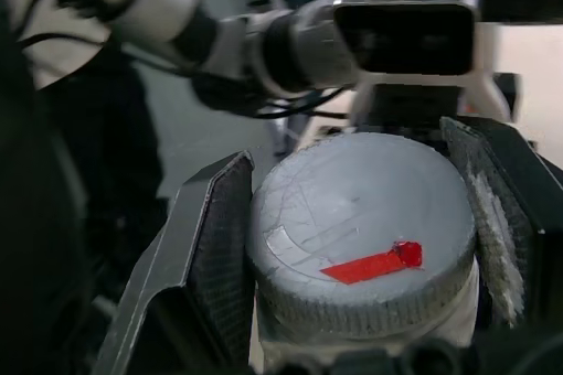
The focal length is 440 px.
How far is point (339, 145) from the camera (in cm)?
10.6
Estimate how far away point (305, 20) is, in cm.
30.5
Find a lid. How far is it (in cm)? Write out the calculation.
Pixel: (359, 224)
Endpoints: (248, 235), (474, 235)
Size in pixels = 474 - 248 = 226 px
True size ≈ 4.2 cm
Depth = focal length × true size / size in pixels = 440 × 4.2 / 226 = 8.2 cm
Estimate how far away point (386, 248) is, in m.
0.08
